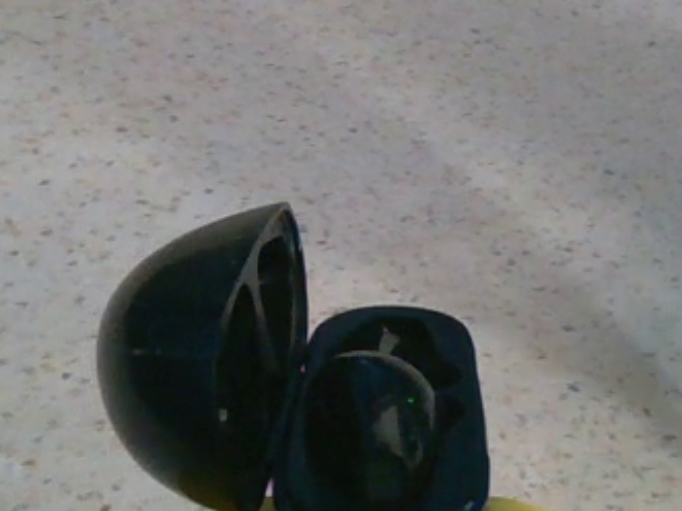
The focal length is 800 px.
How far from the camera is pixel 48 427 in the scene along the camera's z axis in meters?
0.246

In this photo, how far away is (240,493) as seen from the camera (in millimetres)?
70

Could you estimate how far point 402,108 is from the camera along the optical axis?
1.207 feet

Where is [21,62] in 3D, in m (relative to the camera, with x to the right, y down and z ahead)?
(-0.132, -0.080, 0.335)

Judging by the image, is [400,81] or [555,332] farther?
[400,81]

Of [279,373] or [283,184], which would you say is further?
[283,184]

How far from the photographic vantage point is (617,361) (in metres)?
0.304

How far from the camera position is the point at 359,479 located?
0.067 meters

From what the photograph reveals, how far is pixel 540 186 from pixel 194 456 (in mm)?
308

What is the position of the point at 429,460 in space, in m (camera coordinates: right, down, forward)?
(0.008, 0.018, 0.070)

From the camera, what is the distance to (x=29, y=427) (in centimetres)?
24.4

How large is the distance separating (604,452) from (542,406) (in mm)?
26

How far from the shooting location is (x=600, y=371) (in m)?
0.300

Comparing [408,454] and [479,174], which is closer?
[408,454]

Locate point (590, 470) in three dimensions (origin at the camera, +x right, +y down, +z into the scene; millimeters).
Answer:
(86, 74, 273)

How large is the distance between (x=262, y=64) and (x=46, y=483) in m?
0.207

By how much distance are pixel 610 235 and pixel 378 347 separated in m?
0.274

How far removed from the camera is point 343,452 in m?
0.069

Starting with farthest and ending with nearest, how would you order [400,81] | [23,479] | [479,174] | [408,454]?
[400,81]
[479,174]
[23,479]
[408,454]

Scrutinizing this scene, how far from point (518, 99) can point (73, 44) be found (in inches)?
8.12

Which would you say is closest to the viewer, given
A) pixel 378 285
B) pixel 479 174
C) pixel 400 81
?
pixel 378 285

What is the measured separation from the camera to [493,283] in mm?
315

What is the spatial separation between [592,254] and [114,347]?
293 millimetres
